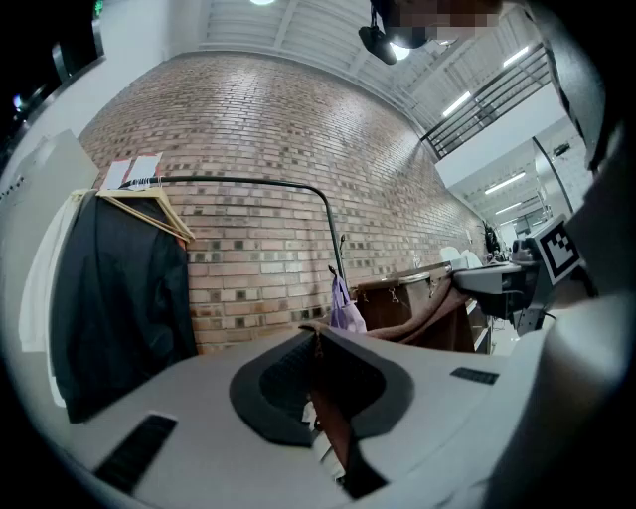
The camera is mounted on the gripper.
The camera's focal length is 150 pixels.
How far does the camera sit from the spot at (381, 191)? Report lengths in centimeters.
125.1 cm

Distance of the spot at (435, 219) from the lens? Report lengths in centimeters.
165.0 cm

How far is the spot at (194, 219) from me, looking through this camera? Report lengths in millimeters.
612 mm

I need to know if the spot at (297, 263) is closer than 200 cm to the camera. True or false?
true

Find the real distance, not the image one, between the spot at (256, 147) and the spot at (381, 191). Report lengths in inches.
42.4 in

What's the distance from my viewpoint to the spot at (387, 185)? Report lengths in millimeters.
1325 mm

